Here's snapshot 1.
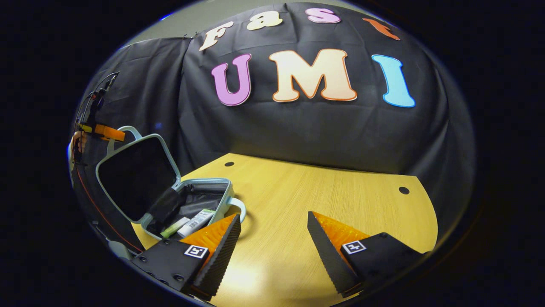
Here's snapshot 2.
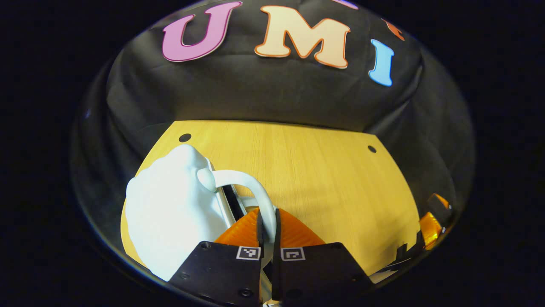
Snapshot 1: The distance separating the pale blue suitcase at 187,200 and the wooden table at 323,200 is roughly 477 millimeters.
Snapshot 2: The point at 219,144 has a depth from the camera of 451 millimeters.
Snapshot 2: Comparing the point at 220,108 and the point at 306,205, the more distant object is the point at 220,108.
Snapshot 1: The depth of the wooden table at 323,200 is 419 millimeters.
